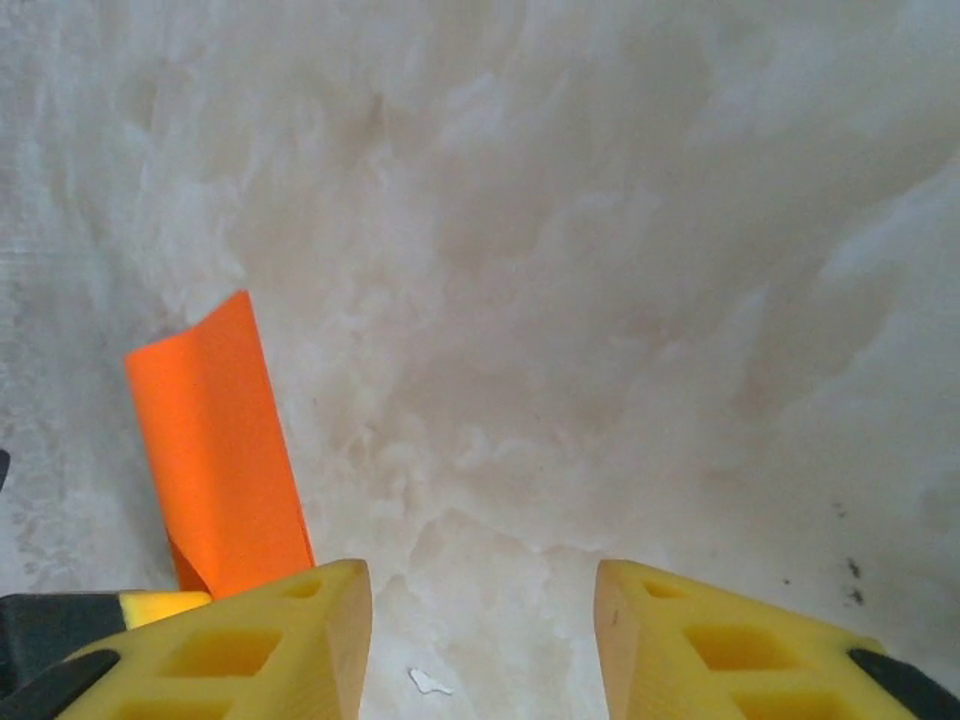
[request] What is the projected distance from the fingertips to the orange sheet seen at column 207, row 416 along the approach direction?
[reply] 135 mm
[request] For the orange sheet seen at column 207, row 416, what's the left/right correction for the gripper?
[reply] Left by 109 mm
